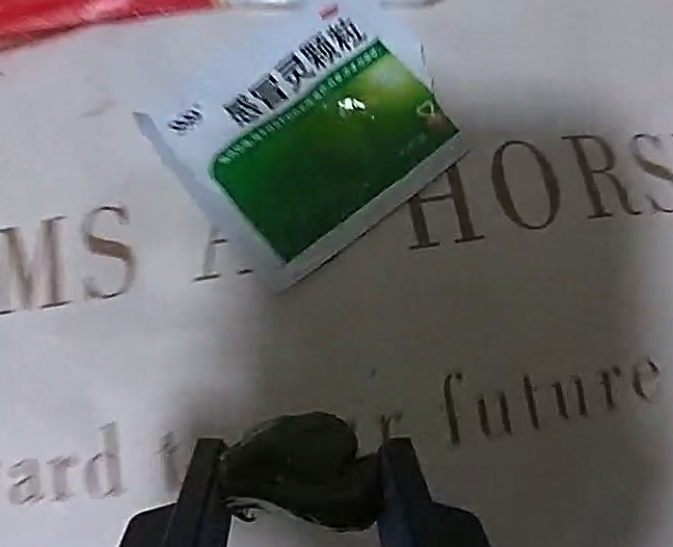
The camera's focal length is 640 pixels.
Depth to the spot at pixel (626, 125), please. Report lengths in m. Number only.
0.20

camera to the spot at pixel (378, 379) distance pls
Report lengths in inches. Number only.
7

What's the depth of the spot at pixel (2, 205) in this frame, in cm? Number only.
19

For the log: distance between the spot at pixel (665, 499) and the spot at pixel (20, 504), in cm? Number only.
19

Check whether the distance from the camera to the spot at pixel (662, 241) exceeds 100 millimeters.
Yes.

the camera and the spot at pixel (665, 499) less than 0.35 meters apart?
Yes.

